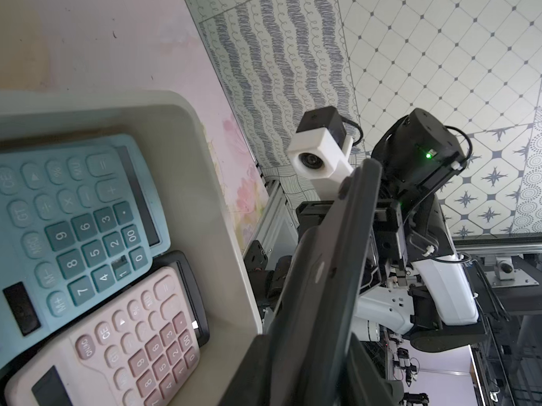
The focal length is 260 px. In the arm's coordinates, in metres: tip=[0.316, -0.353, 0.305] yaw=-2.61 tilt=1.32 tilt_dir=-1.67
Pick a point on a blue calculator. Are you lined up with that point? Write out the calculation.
Blue calculator: pixel (57, 232)
Going straight down, the gripper lands at: (14, 340)
Gap right in the picture ≈ -0.001 m
Gap up in the picture ≈ 0.067 m
Picture right, in the arm's axes = (cos(yaw), sin(yaw)) = (cos(-2.61), sin(-2.61)) = (-0.862, -0.507)
Picture up, in the arm's axes = (-sin(yaw), cos(yaw)) = (0.507, -0.862)
Move = gap right · picture right + gap up · picture up = -0.001 · (-0.862, -0.507) + 0.067 · (0.507, -0.862) = (0.035, -0.057) m
Goal = tip + move = (0.316, -0.353) + (0.035, -0.057) = (0.351, -0.410) m
Distance to move = √(0.035² + (-0.057)²) = 0.067 m
Lined up (within 0.02 m)? 0.067 ≥ 0.02, so no
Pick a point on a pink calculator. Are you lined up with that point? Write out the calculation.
Pink calculator: pixel (129, 352)
Going straight down, the gripper lands at: (14, 340)
Gap right in the picture ≈ 0.082 m
Gap up in the picture ≈ -0.012 m
Picture right, in the arm's axes = (cos(yaw), sin(yaw)) = (cos(-2.61), sin(-2.61)) = (-0.862, -0.507)
Picture up, in the arm's axes = (-sin(yaw), cos(yaw)) = (0.507, -0.862)
Move = gap right · picture right + gap up · picture up = 0.082 · (-0.862, -0.507) + (-0.012) · (0.507, -0.862) = (-0.077, -0.031) m
Goal = tip + move = (0.316, -0.353) + (-0.077, -0.031) = (0.239, -0.384) m
Distance to move = √((-0.077)² + (-0.031)²) = 0.083 m
Lined up (within 0.02 m)? 0.083 ≥ 0.02, so no
